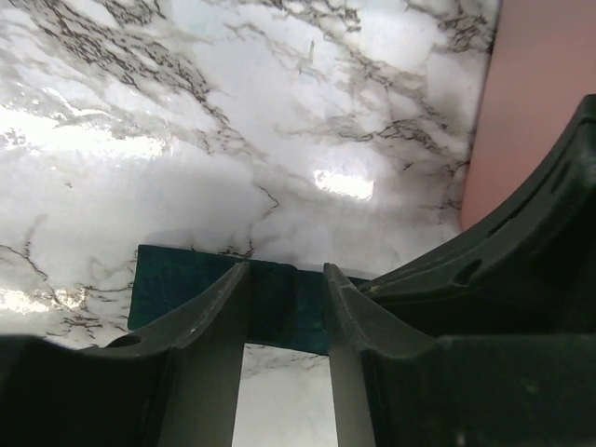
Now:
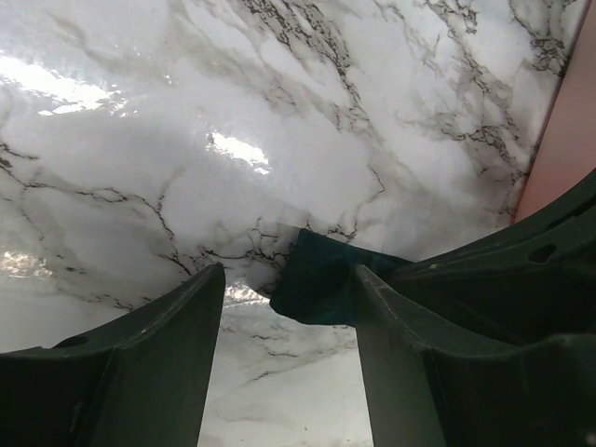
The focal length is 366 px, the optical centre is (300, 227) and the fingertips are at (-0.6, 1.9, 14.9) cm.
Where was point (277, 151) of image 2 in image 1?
[142, 184]
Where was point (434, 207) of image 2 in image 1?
[348, 212]
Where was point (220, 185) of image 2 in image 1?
[87, 224]
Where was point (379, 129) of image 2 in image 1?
[258, 146]
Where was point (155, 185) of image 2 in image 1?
[18, 234]
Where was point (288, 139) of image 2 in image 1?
[152, 171]
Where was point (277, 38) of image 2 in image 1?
[121, 81]
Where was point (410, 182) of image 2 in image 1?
[309, 192]
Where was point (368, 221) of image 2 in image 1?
[265, 238]
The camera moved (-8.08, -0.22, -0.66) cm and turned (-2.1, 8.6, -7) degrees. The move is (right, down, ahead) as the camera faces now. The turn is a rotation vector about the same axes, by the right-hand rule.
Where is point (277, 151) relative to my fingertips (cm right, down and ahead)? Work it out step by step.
In image 1: (142, 184)
Lens distortion: small
Without the rotation = (142, 184) rotated by (2.1, -8.6, 7) degrees = (79, 142)
Shift in x = 79 - 277 = -198 px
Pixels from centre = 79 - 300 = -221 px
Depth = (focal length * move right - pixels from centre * move ahead) / shift = (366 * (-8.08) - (-221) * (-0.66)) / (-198) = (-2957.28 - 145.86) / (-198) = -3103.14 / (-198) = 15.7 cm
Right of the camera = (x - centre x) * depth / focal length = (277 - 300) * 15.7 / 366 = -1.0 cm
Down from the camera = (y - centre y) * depth / focal length = (151 - 227) * 15.7 / 366 = -3.3 cm
From the fingertips = (right, down, depth) - fingertips = (-1.0, -3.3, 15.7) - (-0.6, 1.9, 14.9) = (-0.4, -5.2, 0.8) cm
Between the fingers? no
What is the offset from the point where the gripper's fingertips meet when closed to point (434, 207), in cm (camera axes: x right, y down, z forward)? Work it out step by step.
In image 1: (348, 212)
Lens distortion: small
Without the rotation = (348, 212) rotated by (2.1, -8.6, 7) degrees = (295, 201)
Shift in x = 295 - 434 = -139 px
Pixels from centre = 295 - 300 = -5 px
Depth = (focal length * move right - pixels from centre * move ahead) / shift = (366 * (-8.08) - (-5) * (-0.66)) / (-139) = (-2957.28 - 3.3) / (-139) = -2960.58 / (-139) = 21.3 cm
Right of the camera = (x - centre x) * depth / focal length = (434 - 300) * 21.3 / 366 = 7.8 cm
Down from the camera = (y - centre y) * depth / focal length = (207 - 227) * 21.3 / 366 = -1.2 cm
From the fingertips = (right, down, depth) - fingertips = (7.8, -1.2, 21.3) - (-0.6, 1.9, 14.9) = (8.4, -3.1, 6.4) cm
Between the fingers? no
